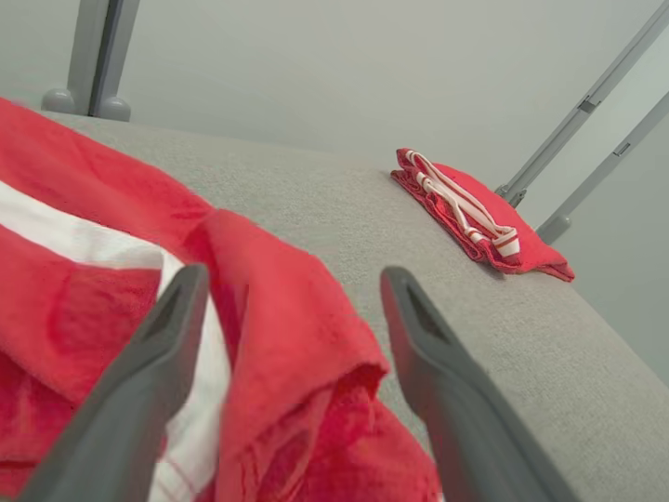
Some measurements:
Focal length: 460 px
In this photo, does the spot at (458, 284) lie less than 20 cm from the point the shot was taken from?
A) Yes
B) No
B
which one closer to camera, the spot at (259, 180) or the spot at (87, 61)?
A) the spot at (259, 180)
B) the spot at (87, 61)
A
What is the depth value of the spot at (319, 97)?
A) 125 cm
B) 75 cm
B
Say whether the spot at (583, 102) sits closer to the lens than the spot at (93, 237) does.
A) Yes
B) No
B
From this vantage point, how far off is the spot at (523, 164)?
A) 118 cm
B) 75 cm
A
How far is the spot at (523, 164) from the spot at (87, 61)?
A) 59 cm
B) 34 cm
C) 102 cm
D) 20 cm
C
